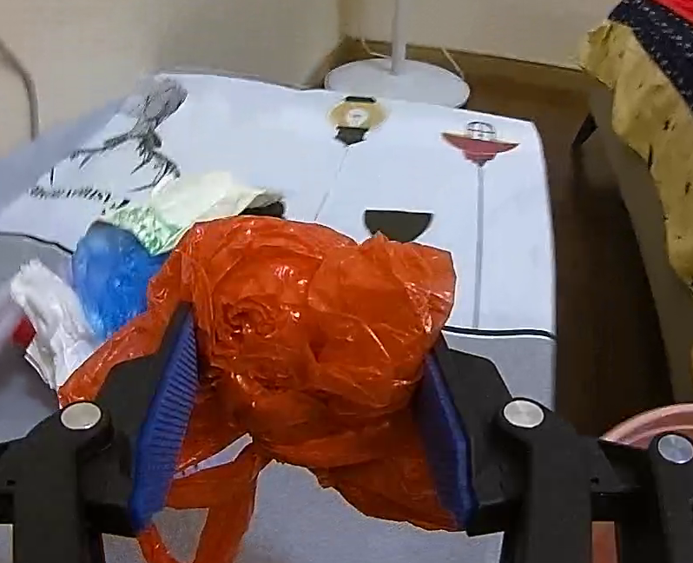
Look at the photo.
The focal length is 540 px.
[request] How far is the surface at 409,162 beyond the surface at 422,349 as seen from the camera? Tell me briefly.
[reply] Measured from the camera, the surface at 409,162 sits behind the surface at 422,349 by 39.1 centimetres.
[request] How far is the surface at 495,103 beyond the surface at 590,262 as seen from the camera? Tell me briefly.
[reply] Measured from the camera, the surface at 495,103 sits behind the surface at 590,262 by 42.9 centimetres.
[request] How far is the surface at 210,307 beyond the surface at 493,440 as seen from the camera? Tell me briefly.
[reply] Measured from the camera, the surface at 210,307 sits behind the surface at 493,440 by 2.9 centimetres.
